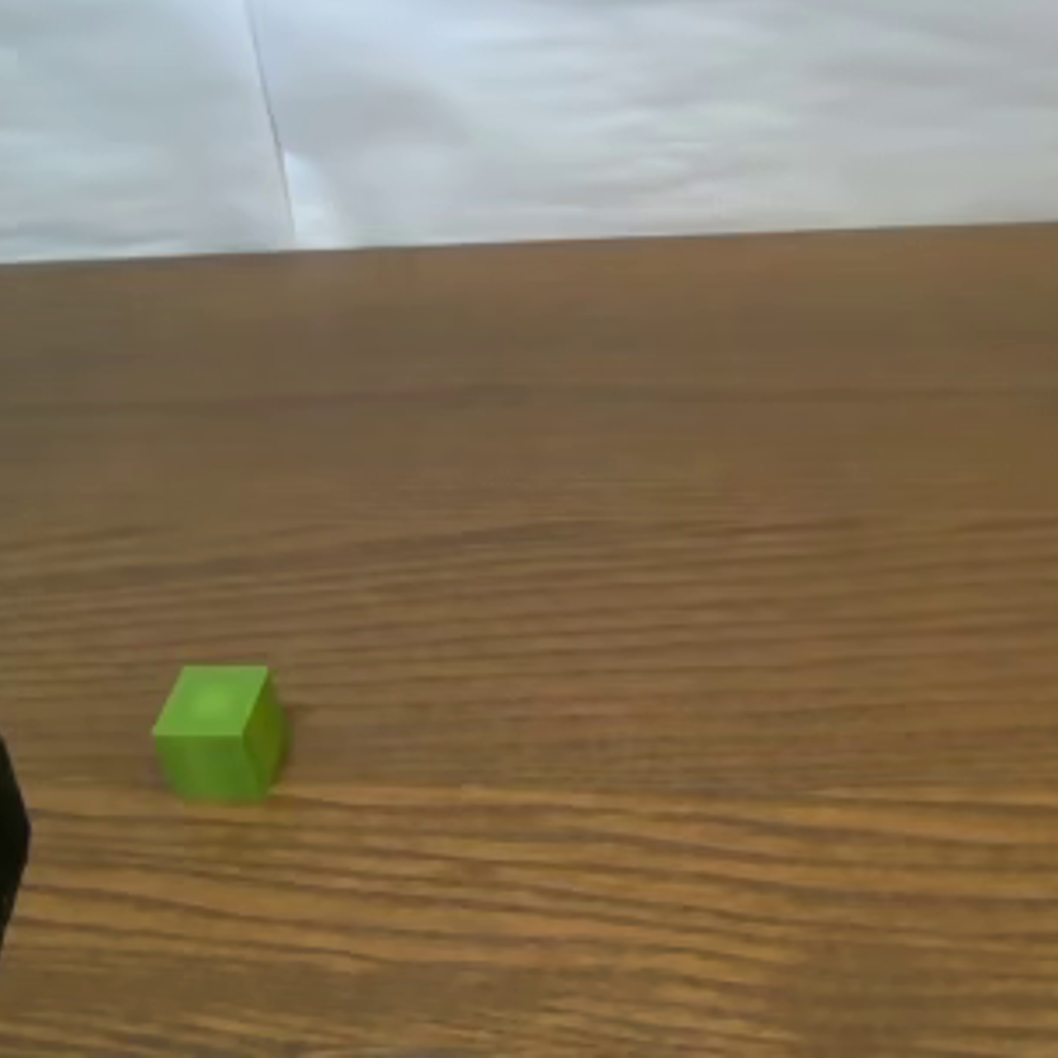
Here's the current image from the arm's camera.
I'm curious how wide the green cube is. Answer in centimeters.
Answer:
3
